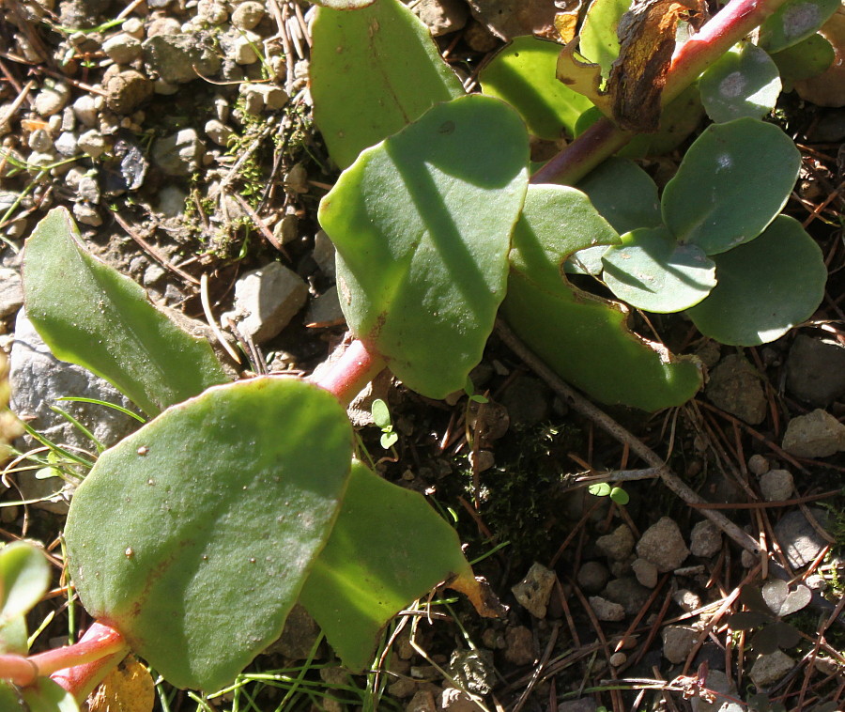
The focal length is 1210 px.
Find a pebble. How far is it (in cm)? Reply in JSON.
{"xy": [268, 301], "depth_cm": 29.2}
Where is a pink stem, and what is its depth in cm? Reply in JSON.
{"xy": [352, 372], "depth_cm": 25.2}
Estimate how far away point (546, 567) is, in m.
0.266
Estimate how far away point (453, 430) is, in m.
0.277
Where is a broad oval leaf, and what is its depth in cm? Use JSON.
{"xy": [211, 523], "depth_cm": 22.8}
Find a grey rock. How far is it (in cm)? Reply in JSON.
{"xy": [45, 392], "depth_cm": 28.8}
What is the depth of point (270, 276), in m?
0.295
